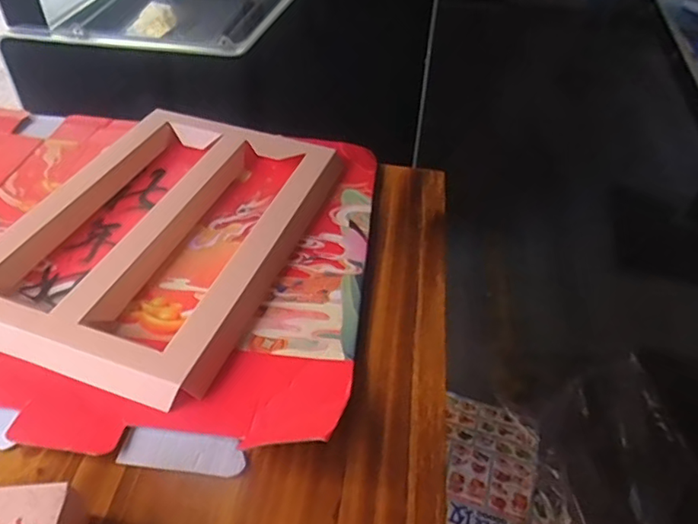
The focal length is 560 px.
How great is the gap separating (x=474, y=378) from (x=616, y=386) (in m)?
0.338

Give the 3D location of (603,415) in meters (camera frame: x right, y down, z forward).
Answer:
(0.606, 0.365, 1.339)

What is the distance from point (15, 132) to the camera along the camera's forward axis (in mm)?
764

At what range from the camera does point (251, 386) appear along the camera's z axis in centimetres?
48.6

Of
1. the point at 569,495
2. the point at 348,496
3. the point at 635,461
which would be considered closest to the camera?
the point at 348,496

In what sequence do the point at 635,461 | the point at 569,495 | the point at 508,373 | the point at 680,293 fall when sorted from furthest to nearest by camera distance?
the point at 680,293, the point at 508,373, the point at 635,461, the point at 569,495

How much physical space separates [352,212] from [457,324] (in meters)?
0.941

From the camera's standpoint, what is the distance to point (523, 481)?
1243 mm

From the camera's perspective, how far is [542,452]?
1198mm

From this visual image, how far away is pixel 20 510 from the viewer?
1.158 ft

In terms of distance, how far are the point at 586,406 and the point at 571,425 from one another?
0.064 metres

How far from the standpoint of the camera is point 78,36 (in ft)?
4.547

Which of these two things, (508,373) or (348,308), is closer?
(348,308)

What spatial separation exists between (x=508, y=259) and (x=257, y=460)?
1.582 meters

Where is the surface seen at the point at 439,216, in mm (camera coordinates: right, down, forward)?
(114, -57, 705)

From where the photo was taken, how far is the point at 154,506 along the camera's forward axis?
41.5 centimetres

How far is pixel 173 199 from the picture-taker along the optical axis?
664mm

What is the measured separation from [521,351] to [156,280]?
121.4 centimetres

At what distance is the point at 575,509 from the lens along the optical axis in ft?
3.822

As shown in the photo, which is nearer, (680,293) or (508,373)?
(508,373)

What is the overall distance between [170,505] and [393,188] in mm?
457

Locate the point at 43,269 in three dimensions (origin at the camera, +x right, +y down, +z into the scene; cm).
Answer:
(-32.1, 0.8, 57.6)

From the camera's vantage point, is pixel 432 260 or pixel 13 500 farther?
pixel 432 260
